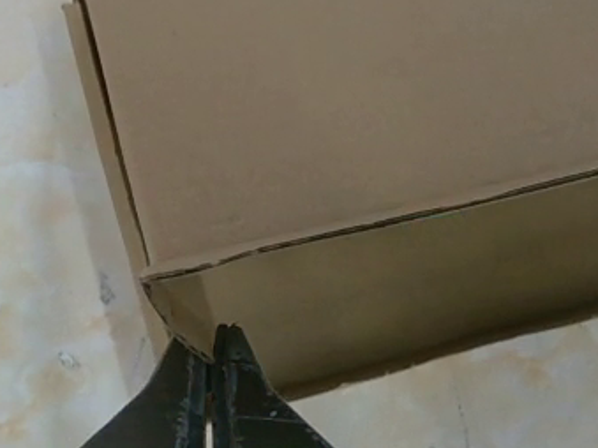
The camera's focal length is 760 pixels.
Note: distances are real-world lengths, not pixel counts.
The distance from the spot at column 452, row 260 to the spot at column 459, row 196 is 4.2 in.
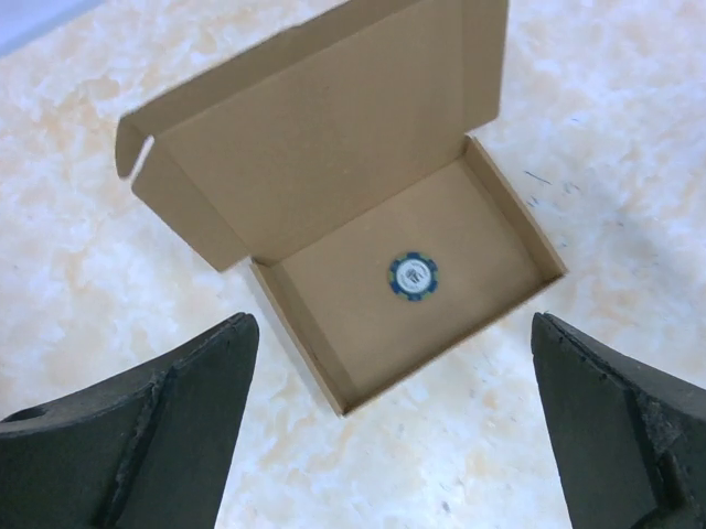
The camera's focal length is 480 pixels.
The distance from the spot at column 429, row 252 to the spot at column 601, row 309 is 5.7 in.
